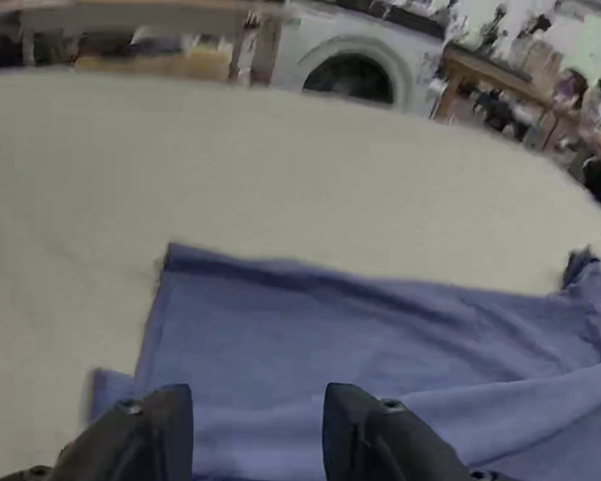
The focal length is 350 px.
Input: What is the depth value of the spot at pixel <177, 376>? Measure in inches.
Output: 8 in
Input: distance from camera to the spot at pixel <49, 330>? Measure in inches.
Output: 8 in
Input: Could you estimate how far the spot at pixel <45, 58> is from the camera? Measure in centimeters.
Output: 96 cm
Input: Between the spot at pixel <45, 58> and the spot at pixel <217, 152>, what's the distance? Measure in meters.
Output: 1.12 m
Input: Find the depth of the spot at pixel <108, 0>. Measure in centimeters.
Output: 68 cm
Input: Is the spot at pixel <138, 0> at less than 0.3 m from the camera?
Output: No
